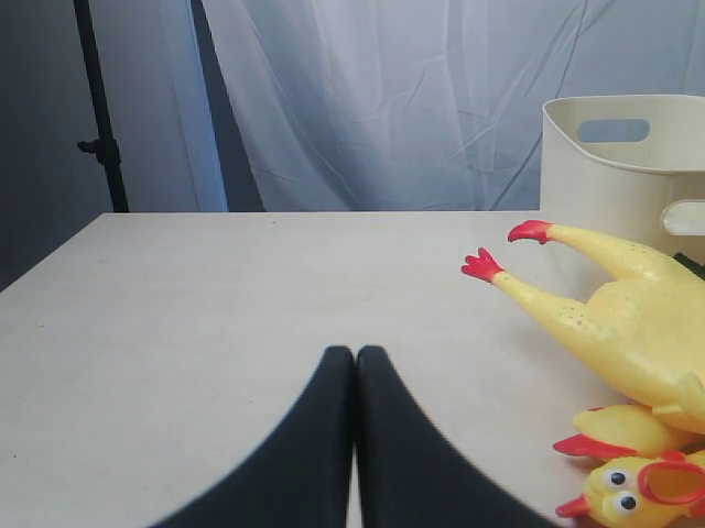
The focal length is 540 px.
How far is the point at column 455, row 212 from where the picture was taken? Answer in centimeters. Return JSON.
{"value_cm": 69}
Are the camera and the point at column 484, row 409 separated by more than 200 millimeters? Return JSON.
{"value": true}
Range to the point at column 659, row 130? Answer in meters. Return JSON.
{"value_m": 0.60}
